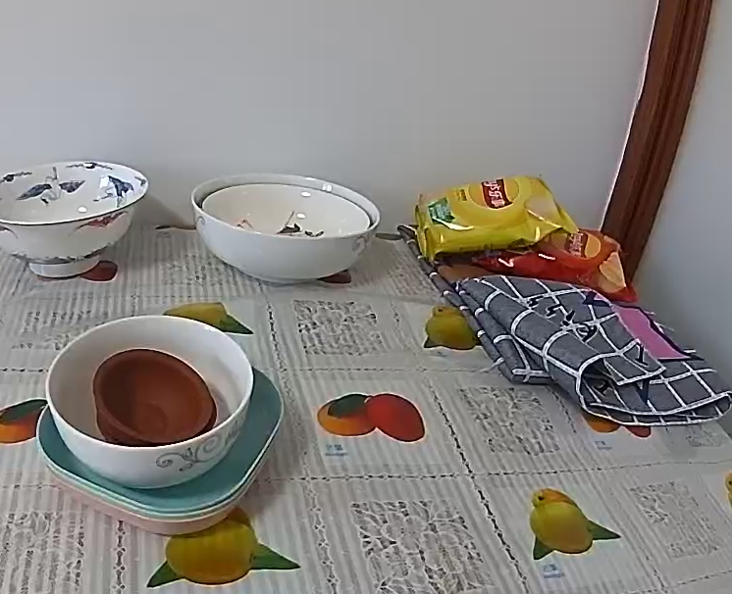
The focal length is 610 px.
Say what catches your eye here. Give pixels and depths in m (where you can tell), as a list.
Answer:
- folded grey checked cloth [587, 348]: 0.491 m
- blue-patterned footed bowl [62, 216]
- white bowl [285, 230]

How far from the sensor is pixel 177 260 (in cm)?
61.9

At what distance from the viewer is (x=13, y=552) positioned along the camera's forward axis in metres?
0.279

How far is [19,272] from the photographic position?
548 mm

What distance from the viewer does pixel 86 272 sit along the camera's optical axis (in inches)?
22.39

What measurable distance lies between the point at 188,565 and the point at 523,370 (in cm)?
33.8

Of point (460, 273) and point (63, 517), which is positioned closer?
point (63, 517)

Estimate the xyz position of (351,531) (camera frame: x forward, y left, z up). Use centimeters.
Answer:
(35.2, 0.7, -14.3)

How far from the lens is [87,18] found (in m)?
0.571

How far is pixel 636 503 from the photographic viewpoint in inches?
17.18

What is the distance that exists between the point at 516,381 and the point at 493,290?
0.310ft

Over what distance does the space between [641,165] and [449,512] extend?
66.8cm

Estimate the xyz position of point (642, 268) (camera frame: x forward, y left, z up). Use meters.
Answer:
(0.876, -0.429, 0.068)

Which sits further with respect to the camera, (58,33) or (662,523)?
(58,33)

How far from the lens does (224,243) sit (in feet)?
1.853

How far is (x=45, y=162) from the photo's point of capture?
0.624 meters

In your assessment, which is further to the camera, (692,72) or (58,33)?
(692,72)

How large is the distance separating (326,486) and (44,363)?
246 millimetres
